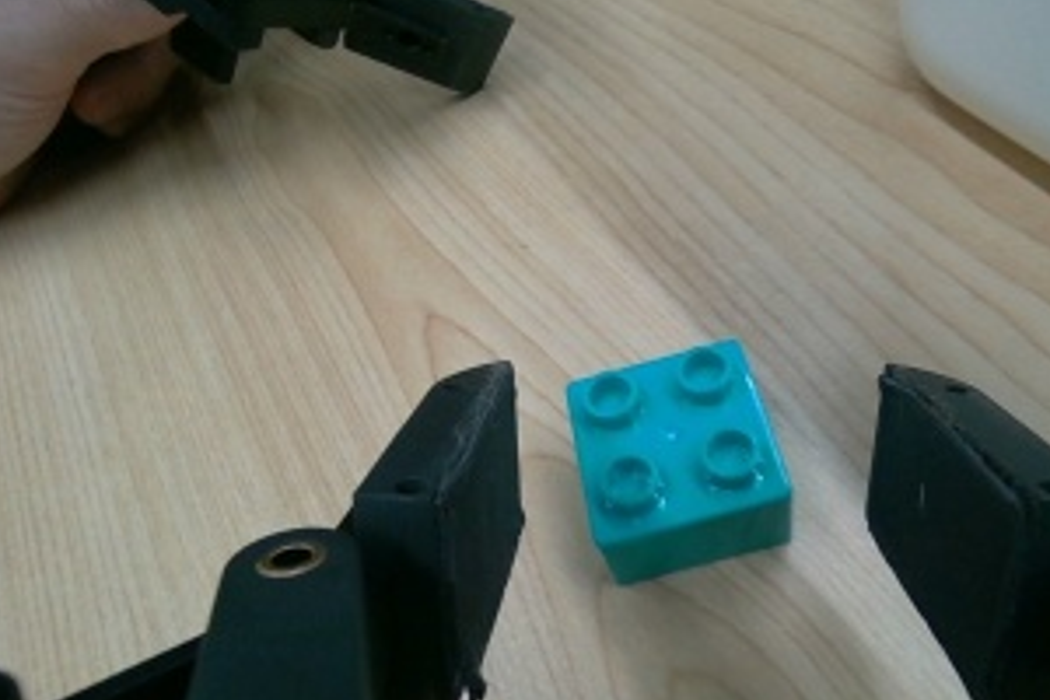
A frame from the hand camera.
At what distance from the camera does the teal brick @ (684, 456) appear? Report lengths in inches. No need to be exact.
5
